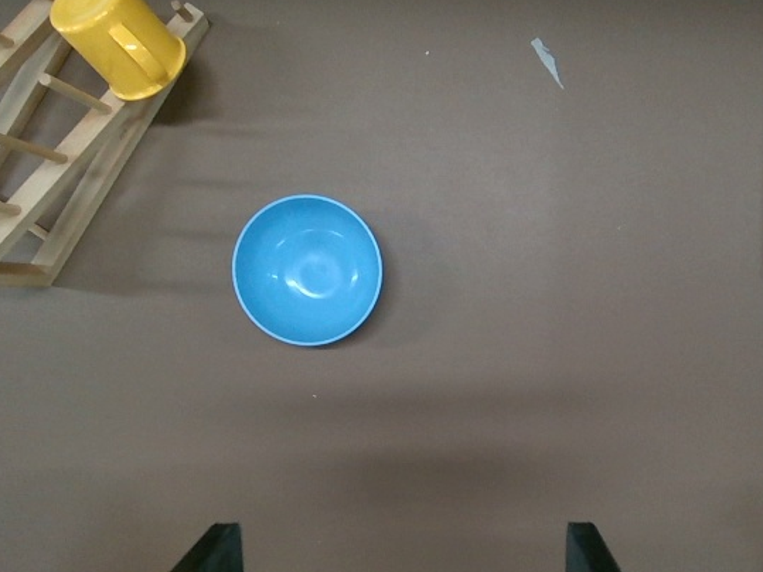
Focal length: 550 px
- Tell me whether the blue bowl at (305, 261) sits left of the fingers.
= yep
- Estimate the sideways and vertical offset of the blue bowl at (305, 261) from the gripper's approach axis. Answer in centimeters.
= left by 12.2, up by 9.4
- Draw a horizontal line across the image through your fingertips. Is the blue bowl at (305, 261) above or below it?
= above
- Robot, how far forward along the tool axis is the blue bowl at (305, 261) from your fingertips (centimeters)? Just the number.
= 37.5
